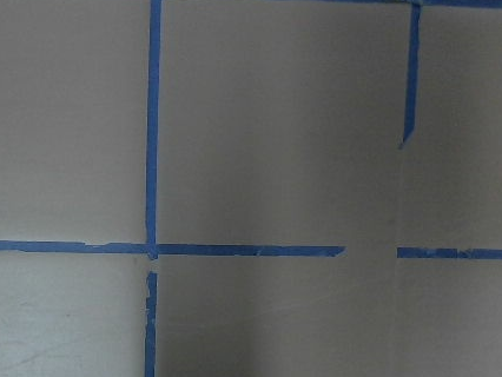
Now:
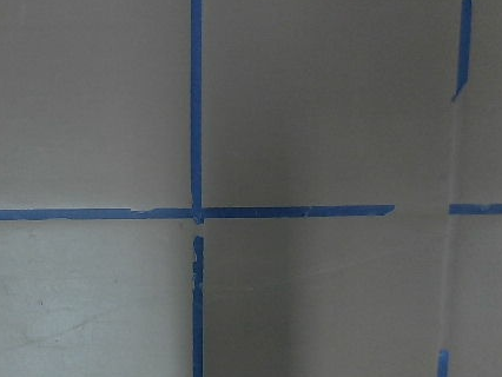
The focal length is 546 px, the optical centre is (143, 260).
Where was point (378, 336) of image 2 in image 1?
[329, 376]
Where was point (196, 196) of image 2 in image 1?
[150, 232]
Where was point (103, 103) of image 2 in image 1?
[60, 137]
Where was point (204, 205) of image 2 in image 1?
[158, 241]
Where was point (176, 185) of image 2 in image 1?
[131, 221]
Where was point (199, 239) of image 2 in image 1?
[153, 275]
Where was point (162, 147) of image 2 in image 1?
[118, 183]
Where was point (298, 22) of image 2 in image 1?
[253, 68]
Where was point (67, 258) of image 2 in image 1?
[19, 291]
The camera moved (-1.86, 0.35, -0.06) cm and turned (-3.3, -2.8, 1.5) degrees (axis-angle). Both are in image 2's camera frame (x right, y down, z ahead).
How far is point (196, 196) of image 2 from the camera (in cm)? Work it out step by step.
In image 1: (150, 232)
Lens distortion: small
With the camera's turn undone = (150, 232) rotated by (3.3, 2.8, -1.5) degrees = (176, 200)
Shift in x = 176 − 196 = -20 px
Pixels from centre = 176 − 143 = 33 px
Depth = (focal length × move right − pixels from centre × move ahead) ÷ shift = (546 × (-1.86) − 33 × (-0.06)) ÷ (-20) = (-1015.56 − (-1.98)) ÷ (-20) = -1013.58 ÷ (-20) = 50.7 cm
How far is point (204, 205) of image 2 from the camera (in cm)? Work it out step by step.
In image 1: (158, 241)
Lens distortion: small
With the camera's turn undone = (158, 241) rotated by (3.3, 2.8, -1.5) degrees = (184, 209)
Shift in x = 184 − 204 = -20 px
Pixels from centre = 184 − 143 = 41 px
Depth = (focal length × move right − pixels from centre × move ahead) ÷ shift = (546 × (-1.86) − 41 × (-0.06)) ÷ (-20) = (-1015.56 − (-2.46)) ÷ (-20) = -1013.1 ÷ (-20) = 50.7 cm
